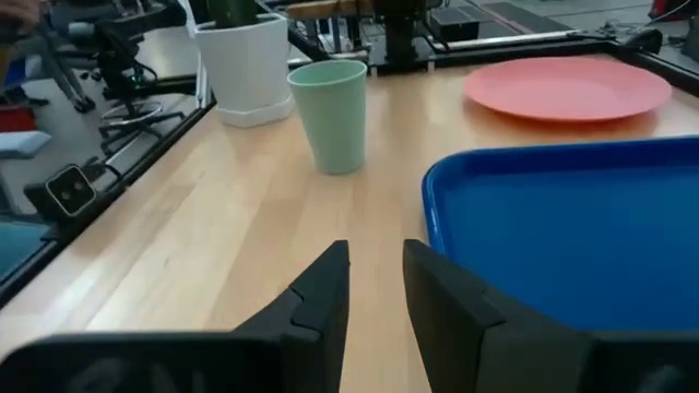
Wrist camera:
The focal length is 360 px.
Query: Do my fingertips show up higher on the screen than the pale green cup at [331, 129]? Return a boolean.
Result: False
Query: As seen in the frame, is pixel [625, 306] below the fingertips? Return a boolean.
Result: True
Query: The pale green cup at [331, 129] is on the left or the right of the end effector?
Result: Left
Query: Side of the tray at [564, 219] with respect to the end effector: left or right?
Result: Right
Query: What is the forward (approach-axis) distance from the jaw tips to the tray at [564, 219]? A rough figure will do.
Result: 7 in
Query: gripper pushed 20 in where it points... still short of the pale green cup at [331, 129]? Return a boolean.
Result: False
